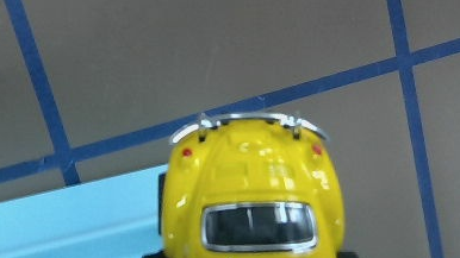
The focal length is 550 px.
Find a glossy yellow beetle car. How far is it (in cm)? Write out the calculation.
Pixel: (252, 209)
Edge pixels: (163, 241), (341, 241)
Span in the image = 341 - 163 = 178 px
Real span ≈ 4.3 cm
Depth = focal length · real span / span in the image = 550 · 4.3 / 178 = 13.3 cm
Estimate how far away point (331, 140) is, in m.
0.386
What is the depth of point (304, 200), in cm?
12.8
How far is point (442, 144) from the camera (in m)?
0.397
